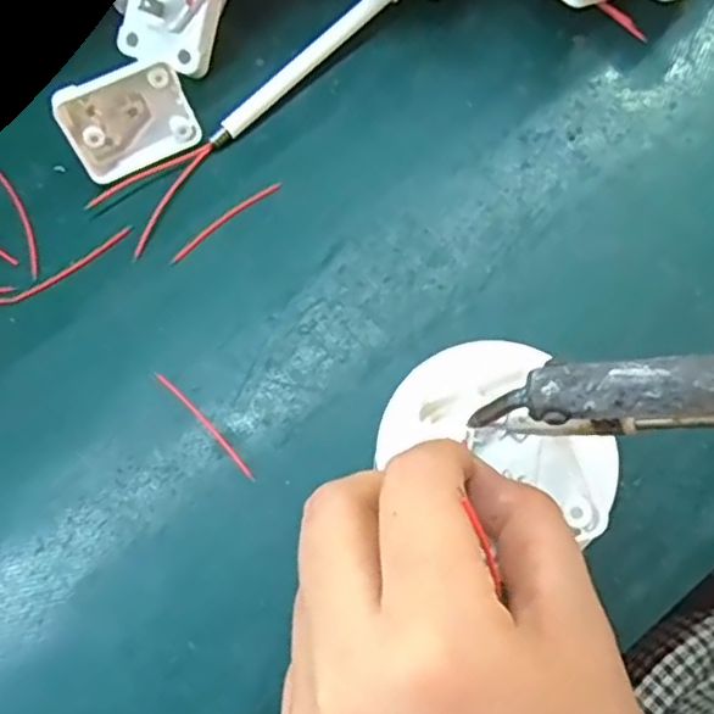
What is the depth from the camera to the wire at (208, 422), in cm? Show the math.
Edges: (157, 373), (254, 477)
Physical size parallel to the image plane ~ 5.3 cm
Apparent size = sqrt((254 - 157)**2 + (477 - 373)**2) = 142 px
Focal length ~ 750 px
Depth = focal length * physical size / apparent size = 750 * 5.3 / 142 = 28.0 cm
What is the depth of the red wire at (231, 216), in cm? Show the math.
Edges: (171, 260), (278, 183)
Physical size parallel to the image plane ~ 5.3 cm
Apparent size = sqrt((278 - 171)**2 + (260 - 183)**2) = 132 px
Depth = focal length * physical size / apparent size = 750 * 5.3 / 132 = 30.1 cm
